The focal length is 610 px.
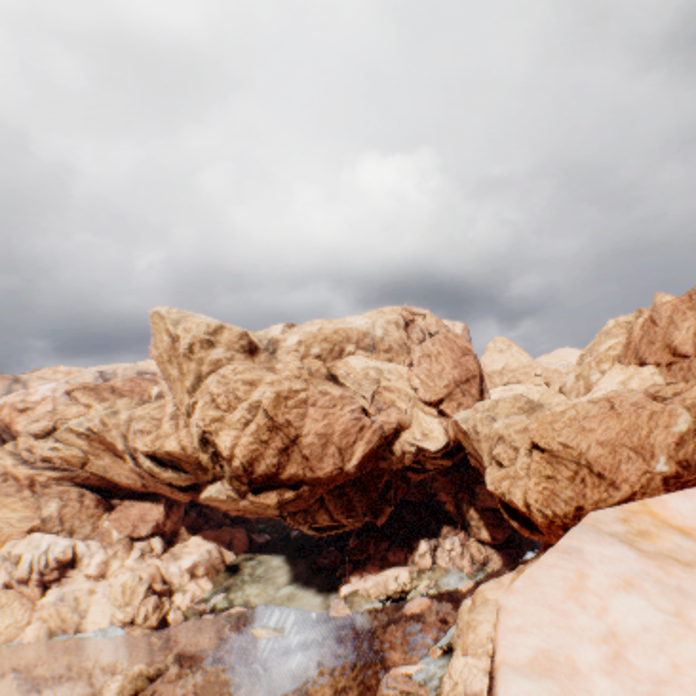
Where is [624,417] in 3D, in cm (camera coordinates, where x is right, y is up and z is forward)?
(2679, -686, 5480)

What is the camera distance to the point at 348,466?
7530cm

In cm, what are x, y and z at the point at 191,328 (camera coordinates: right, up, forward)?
(-1937, 203, 8318)

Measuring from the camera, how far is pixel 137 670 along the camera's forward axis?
71.2 meters

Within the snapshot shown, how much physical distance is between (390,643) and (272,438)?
2843 centimetres

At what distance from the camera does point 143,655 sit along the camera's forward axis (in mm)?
81018

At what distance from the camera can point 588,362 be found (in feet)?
231

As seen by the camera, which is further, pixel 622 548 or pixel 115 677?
pixel 115 677

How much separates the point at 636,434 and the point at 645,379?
12003mm

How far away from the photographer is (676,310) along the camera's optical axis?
206 feet

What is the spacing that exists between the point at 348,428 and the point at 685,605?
70.9 m

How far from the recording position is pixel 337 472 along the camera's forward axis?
75169mm

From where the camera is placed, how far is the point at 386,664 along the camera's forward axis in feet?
215

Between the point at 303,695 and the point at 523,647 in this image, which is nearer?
the point at 523,647

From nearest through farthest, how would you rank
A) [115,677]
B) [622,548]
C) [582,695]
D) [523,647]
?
[582,695], [523,647], [622,548], [115,677]

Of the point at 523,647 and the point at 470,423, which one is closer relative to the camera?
the point at 523,647

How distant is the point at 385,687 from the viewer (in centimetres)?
5680

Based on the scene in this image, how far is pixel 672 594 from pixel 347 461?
7094 centimetres

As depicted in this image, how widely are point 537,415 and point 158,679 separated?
53853mm

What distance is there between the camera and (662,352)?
62415 mm

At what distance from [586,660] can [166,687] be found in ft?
254

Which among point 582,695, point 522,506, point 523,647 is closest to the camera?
point 582,695

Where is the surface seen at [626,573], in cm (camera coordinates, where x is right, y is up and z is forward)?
(282, -230, 565)
